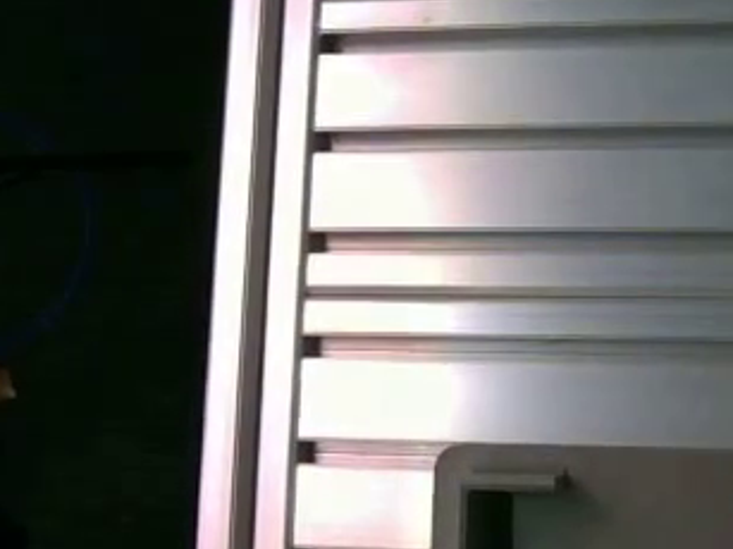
In this image, the depth of pixel (380, 321) is roughly 36 cm.
The picture puts pixel (662, 91) at a depth of 34 cm.
The distance between the camera and pixel (32, 514) comes out to 118 cm.
As far as I can tell, pixel (559, 25) is 35 cm from the camera.
Measured from the camera, pixel (37, 330) is 123 cm away.
Pixel (724, 32) appears at a camera distance of 33 cm.
